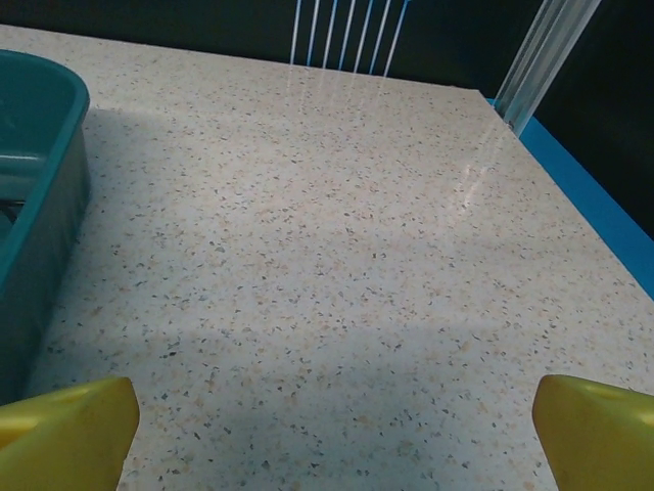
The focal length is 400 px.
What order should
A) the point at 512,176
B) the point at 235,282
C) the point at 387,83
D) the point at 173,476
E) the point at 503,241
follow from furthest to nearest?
the point at 387,83 → the point at 512,176 → the point at 503,241 → the point at 235,282 → the point at 173,476

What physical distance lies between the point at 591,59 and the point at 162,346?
485mm

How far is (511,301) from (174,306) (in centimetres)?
19.8

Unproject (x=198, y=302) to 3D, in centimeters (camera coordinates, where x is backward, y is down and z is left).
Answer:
(-20.5, 2.7, 6.7)

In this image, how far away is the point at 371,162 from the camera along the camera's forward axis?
32.8 centimetres

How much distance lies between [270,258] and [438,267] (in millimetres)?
107

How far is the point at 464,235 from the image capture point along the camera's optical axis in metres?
0.28

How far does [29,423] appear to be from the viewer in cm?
7.0

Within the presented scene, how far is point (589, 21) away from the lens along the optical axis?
415 mm

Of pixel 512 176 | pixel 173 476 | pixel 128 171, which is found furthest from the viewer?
pixel 512 176

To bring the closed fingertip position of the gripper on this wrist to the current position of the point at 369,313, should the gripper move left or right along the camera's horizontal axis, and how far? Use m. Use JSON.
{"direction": "right", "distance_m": 0.021}

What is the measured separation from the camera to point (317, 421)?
17.5 cm

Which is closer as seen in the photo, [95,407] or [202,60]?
[95,407]

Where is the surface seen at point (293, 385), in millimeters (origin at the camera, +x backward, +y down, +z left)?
(-184, 62, 16)

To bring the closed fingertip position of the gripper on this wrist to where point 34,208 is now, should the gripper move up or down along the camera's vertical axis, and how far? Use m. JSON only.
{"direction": "up", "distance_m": 0.049}

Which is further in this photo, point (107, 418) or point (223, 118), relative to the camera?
point (223, 118)

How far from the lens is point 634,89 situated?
0.37 m

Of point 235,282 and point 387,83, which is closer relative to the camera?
point 235,282

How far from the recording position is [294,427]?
17.1 cm

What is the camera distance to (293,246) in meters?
0.25

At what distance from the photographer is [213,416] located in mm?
168

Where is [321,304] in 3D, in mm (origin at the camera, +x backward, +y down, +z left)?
(-219, 30, 4)

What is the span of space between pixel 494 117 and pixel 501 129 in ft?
0.09

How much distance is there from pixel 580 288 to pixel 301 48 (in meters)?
0.36

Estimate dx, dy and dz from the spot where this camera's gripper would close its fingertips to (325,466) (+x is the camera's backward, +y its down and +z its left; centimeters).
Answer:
(-7.0, 5.4, 0.3)

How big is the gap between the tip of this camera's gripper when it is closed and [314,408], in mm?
93

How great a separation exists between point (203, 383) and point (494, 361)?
15.0 cm
